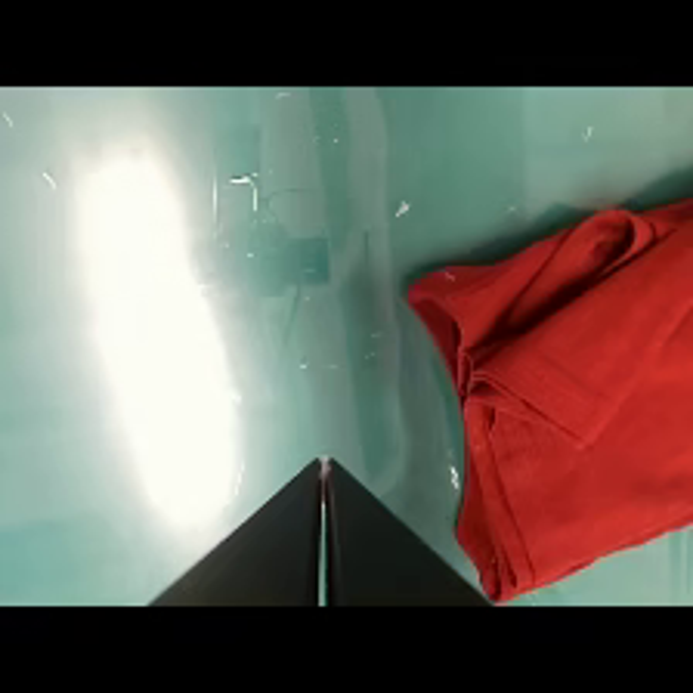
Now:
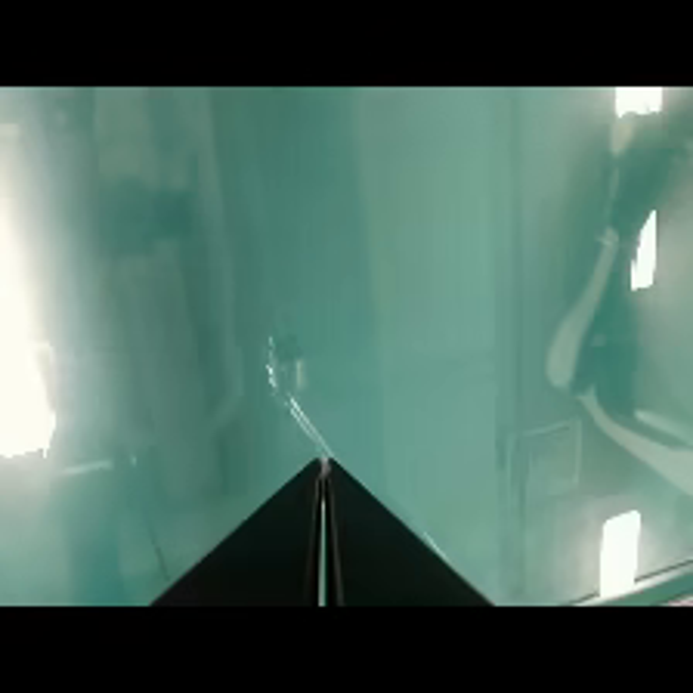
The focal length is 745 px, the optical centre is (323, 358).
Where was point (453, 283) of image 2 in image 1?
out of view
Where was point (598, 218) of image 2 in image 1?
out of view
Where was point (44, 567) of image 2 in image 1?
out of view
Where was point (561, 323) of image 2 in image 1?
out of view
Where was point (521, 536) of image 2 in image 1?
out of view
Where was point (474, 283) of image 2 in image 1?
out of view
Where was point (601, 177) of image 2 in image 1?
out of view
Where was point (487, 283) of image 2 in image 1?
out of view
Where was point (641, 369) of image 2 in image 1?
out of view
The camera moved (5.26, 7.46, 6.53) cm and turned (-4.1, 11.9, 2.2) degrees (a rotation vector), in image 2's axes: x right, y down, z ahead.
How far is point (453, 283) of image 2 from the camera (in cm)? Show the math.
In image 1: out of view, so can't triangulate
Depth by eye: about 38.7 cm
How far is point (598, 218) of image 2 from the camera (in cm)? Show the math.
In image 1: out of view, so can't triangulate
Depth by eye: about 39.9 cm
